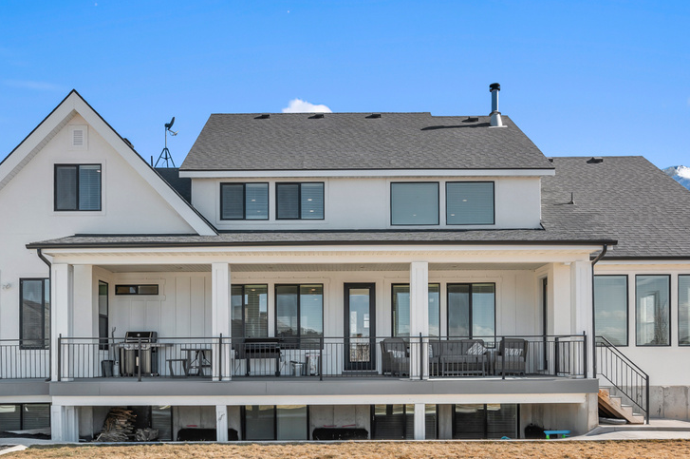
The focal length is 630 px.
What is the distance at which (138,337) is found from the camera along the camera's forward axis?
48.9 ft

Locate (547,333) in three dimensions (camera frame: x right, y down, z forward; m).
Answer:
(4.79, 2.46, 15.01)

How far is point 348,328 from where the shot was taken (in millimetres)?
15587

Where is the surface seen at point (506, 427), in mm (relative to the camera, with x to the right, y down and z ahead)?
(3841, 4710, 14942)

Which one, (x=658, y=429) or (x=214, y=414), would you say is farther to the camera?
(x=214, y=414)

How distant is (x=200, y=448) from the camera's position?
1143 centimetres

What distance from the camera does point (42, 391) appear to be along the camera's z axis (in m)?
13.1

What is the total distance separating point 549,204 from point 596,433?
6.64 metres

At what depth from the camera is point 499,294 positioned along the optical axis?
621 inches

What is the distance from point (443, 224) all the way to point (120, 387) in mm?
8394

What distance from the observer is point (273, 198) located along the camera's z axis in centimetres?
1592

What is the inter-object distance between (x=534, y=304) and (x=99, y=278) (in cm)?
1062

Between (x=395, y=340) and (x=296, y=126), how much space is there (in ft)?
25.1

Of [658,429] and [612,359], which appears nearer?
[658,429]

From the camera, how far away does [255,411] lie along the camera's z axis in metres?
14.7

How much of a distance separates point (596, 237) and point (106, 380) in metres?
11.2

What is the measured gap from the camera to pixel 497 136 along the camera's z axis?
17.6m

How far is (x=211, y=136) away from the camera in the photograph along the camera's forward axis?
17809 mm

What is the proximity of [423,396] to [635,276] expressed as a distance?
20.8ft

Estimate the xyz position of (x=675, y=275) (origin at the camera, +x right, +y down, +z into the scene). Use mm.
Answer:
(7917, 1104, 15353)
